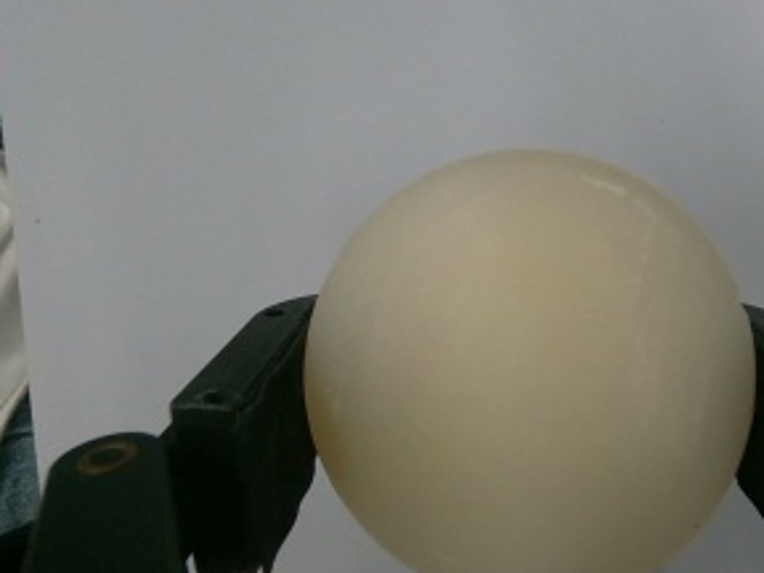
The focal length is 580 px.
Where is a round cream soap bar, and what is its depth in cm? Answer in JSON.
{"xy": [531, 372], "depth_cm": 6.1}
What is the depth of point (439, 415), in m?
0.06
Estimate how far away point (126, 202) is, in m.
0.15
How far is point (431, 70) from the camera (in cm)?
14.8
